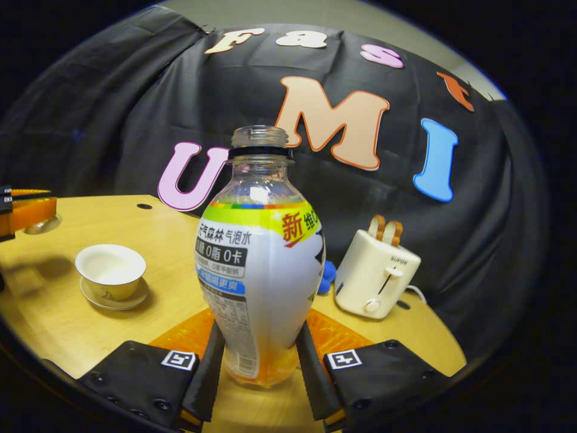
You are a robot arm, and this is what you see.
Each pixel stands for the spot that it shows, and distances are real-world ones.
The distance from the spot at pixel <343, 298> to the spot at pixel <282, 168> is 36.0 centimetres.
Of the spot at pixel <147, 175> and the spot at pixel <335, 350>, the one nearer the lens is the spot at pixel <335, 350>.
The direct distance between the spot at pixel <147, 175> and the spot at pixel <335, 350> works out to 101.9 centimetres.
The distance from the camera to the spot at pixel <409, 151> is 51.7 centimetres.
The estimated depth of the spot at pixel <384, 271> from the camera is 31.9 centimetres.
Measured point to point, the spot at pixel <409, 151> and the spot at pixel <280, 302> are 66.8 centimetres apart.
